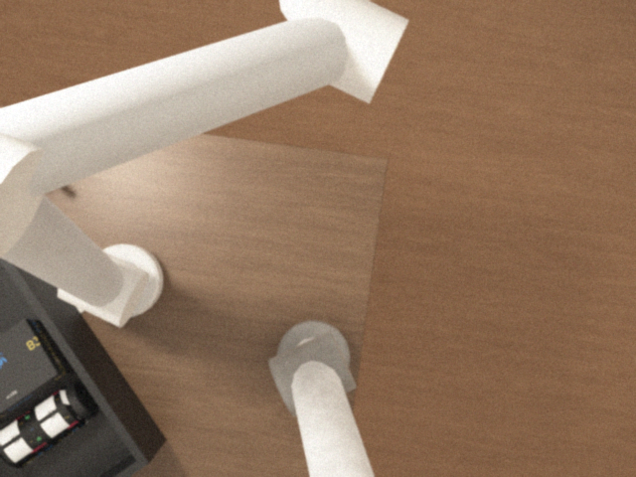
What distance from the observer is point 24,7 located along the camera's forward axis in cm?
208.5

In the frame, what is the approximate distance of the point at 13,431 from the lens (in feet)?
3.534

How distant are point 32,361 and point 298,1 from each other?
2.115 ft

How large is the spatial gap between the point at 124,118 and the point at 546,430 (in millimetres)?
1824

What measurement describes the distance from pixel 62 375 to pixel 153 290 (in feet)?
0.551

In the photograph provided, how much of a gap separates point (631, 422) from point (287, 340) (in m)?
1.363

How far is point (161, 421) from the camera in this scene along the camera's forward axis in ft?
3.737

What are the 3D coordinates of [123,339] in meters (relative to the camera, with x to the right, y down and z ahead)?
(-0.282, 0.147, 1.139)

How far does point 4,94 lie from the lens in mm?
2086

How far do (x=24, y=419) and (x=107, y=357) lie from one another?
0.138 m

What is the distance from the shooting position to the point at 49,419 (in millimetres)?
1072

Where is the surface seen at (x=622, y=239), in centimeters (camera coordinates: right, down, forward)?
(81.1, 0.4, 208.6)

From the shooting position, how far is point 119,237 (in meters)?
1.138

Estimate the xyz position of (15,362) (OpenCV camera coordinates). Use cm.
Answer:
(-41.0, 16.8, 106.1)

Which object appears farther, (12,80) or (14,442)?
(12,80)

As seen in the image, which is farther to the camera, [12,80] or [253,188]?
[12,80]

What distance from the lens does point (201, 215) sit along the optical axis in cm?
113.8

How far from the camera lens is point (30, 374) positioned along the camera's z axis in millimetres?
1057

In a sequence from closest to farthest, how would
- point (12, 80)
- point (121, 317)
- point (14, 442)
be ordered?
point (121, 317) < point (14, 442) < point (12, 80)

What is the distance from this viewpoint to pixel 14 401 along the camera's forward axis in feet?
3.457

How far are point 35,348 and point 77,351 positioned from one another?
0.072m

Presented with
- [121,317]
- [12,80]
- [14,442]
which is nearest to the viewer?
[121,317]
